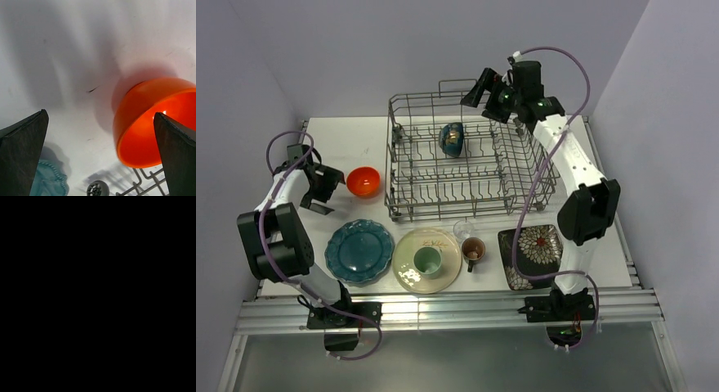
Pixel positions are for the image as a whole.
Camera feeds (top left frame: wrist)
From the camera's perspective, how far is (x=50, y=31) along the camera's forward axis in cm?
14.8

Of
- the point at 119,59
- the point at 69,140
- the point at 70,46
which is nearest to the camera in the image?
the point at 70,46

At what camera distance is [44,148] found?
230 millimetres

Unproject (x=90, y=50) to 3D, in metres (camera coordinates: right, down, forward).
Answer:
(-0.007, -0.042, 0.169)

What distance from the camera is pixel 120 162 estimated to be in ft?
1.01

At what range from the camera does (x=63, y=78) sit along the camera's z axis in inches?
7.02

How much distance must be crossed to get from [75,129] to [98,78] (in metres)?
0.07

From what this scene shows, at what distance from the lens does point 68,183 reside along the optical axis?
0.30 metres

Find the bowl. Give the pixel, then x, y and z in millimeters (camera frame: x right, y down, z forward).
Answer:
(139,139), at (49, 49, 224)

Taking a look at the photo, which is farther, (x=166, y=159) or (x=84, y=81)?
(x=84, y=81)

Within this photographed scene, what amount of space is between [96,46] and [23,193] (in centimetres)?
12.3

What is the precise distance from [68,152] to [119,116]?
4.06 inches

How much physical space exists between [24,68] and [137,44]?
0.341ft

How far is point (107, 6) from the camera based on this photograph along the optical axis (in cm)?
14.9

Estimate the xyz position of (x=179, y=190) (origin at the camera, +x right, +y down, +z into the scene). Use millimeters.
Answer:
(42, 48, 97)

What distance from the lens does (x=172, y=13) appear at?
169 millimetres

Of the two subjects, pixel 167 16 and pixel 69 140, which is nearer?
pixel 167 16

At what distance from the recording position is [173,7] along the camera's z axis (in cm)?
16.6
